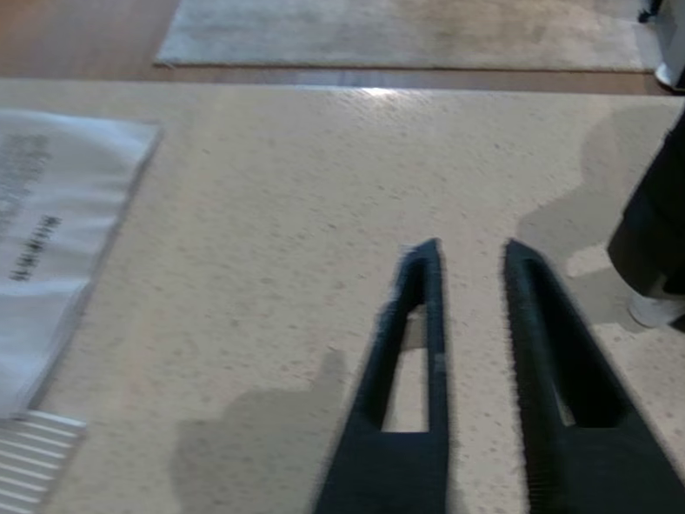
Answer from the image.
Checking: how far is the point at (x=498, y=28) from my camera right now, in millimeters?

Its depth is about 1778 millimeters.

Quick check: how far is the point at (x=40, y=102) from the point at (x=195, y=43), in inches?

I'd say 61.4 inches.

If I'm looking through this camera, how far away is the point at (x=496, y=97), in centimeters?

39.5 centimeters from the camera.

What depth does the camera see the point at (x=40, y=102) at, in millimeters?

Around 433 millimeters.

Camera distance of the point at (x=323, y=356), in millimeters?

Roughly 299 millimeters.

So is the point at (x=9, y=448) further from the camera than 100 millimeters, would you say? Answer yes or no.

Yes

